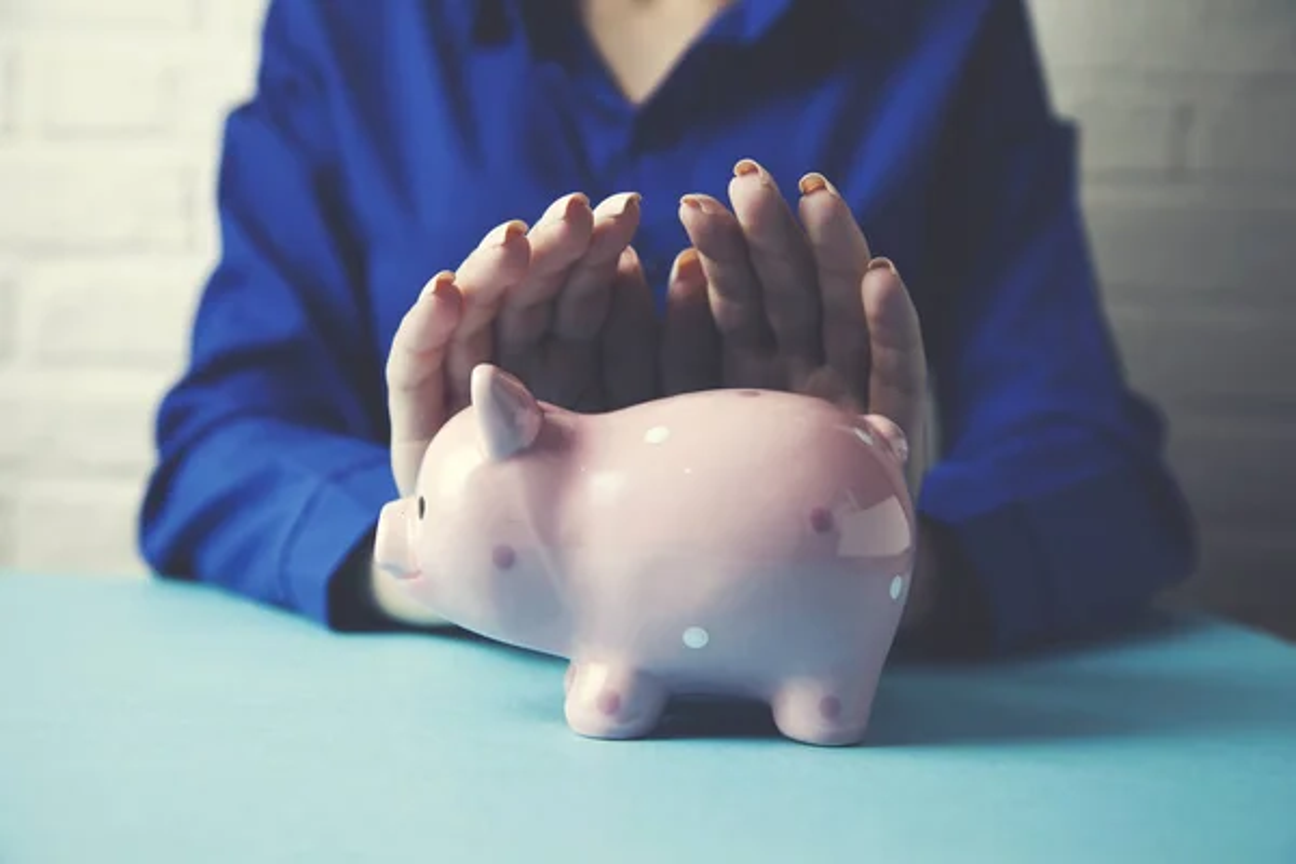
Along whichever side is longest, how long is the pink piggy bank at pixel 670,551?
Answer: 160 mm
Teleop here, how wide is the pink piggy bank at pixel 670,551 so I can set the jaws?
Answer: 103 mm
